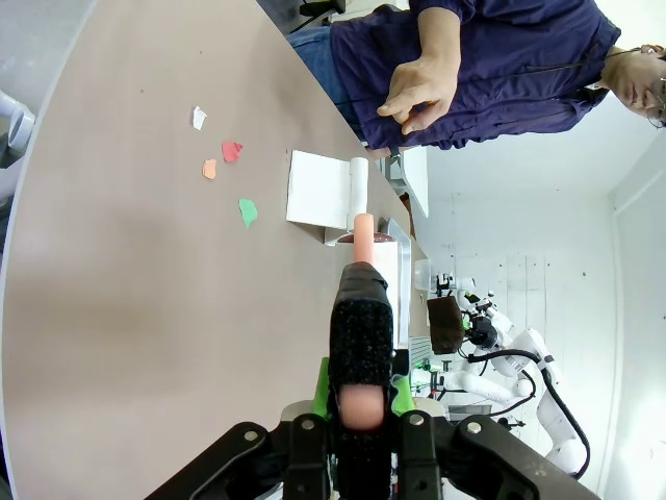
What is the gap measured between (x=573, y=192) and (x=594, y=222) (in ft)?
1.256

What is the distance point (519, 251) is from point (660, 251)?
4.826 feet

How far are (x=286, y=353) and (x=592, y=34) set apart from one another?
0.871 metres

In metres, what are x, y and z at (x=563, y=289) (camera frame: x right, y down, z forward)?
(2.279, 0.330, 3.247)

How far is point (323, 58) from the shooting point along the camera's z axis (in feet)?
2.505

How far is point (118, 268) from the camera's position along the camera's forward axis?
0.249m

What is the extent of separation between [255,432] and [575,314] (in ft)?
12.919

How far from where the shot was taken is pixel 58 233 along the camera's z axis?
0.202 meters

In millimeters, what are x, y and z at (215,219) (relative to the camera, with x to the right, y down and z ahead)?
(-117, -36, 362)

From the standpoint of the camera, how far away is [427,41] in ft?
1.744

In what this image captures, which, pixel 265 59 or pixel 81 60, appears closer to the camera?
pixel 81 60

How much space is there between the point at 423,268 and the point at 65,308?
226.4 cm

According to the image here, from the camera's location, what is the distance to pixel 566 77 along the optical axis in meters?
0.658

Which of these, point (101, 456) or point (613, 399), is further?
point (613, 399)

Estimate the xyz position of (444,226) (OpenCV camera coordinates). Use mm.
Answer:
(1162, -304, 3811)

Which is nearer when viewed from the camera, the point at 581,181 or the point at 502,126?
the point at 502,126

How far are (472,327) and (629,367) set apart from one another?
2987 mm

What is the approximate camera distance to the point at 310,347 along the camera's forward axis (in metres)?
0.552

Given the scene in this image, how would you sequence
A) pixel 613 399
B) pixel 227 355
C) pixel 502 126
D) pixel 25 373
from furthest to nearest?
pixel 613 399 → pixel 502 126 → pixel 227 355 → pixel 25 373

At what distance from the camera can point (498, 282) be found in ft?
11.562

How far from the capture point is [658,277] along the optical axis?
2.249m

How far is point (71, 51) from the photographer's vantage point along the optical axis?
0.637ft

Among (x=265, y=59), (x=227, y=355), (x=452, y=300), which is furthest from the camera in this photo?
(x=452, y=300)
